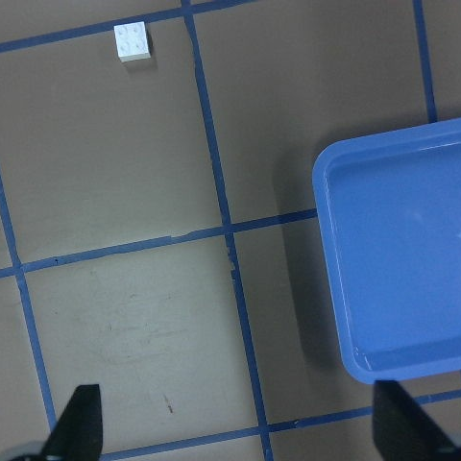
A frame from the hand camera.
<question>How far away does the white block at (132, 38) sit from the point where this was shot? Measure in inches. Roughly is fine.</question>
<answer>The depth is 18 in.</answer>
<question>How much up-down offset separates the white block at (132, 38) from the TCP's approach line in the tool frame? Measure in inches. Roughly is fine.</question>
<answer>Should be 9 in up.</answer>
<question>Does the white block at (132, 38) sit on the left-hand side of the gripper in this picture? (yes/no)</question>
<answer>Yes.</answer>
